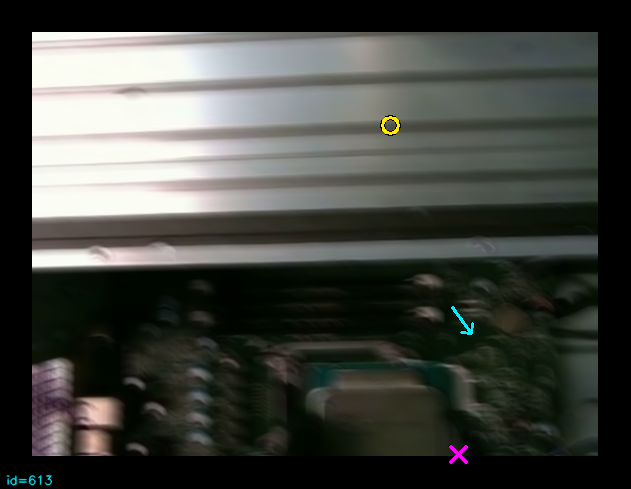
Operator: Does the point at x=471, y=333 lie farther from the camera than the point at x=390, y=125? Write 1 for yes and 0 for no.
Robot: 0
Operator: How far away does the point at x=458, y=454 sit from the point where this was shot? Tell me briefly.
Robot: It's about 5 inches away.
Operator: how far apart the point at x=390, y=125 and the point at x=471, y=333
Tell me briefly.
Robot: Best guess: 6 inches.
